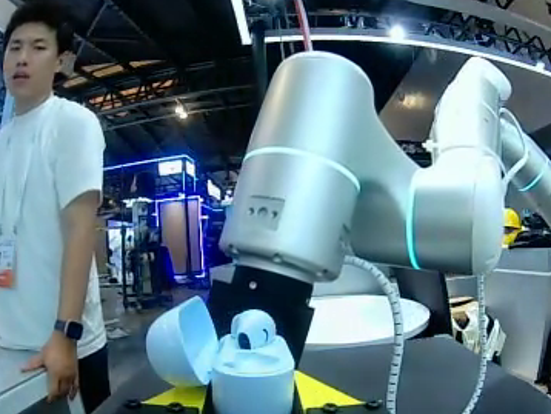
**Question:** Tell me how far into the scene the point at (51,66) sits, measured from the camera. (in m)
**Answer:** about 0.626 m

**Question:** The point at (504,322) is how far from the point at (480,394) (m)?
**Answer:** about 1.906 m

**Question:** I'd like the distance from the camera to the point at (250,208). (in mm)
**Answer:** about 224 mm

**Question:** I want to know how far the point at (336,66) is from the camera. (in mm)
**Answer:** about 248 mm

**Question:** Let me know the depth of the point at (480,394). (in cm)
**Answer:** about 34.7 cm

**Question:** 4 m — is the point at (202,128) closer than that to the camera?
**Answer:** nope

